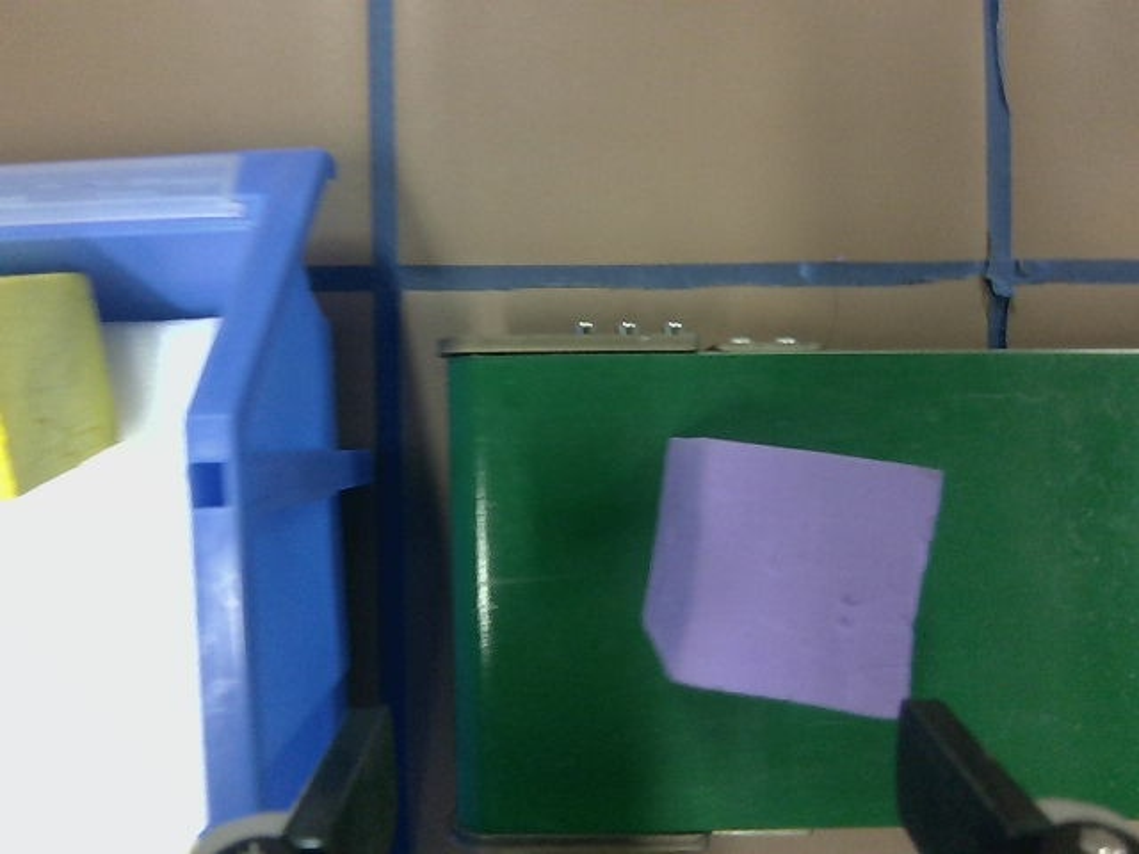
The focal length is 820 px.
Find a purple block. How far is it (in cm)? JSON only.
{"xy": [792, 573], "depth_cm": 25.0}
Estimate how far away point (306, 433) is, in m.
0.268
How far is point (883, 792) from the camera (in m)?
0.253
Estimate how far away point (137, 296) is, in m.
0.284
